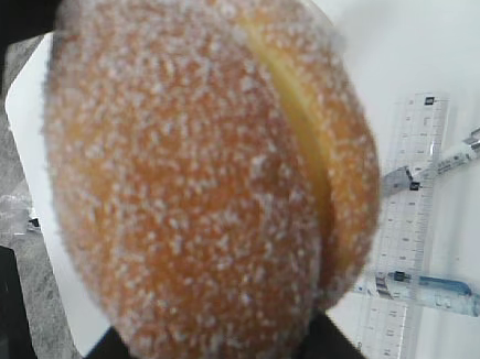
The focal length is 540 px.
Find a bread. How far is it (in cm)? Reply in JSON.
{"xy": [212, 150], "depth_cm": 7.6}
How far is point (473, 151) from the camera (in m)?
0.284
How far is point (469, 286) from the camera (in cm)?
27.2
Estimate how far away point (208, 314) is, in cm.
7.8
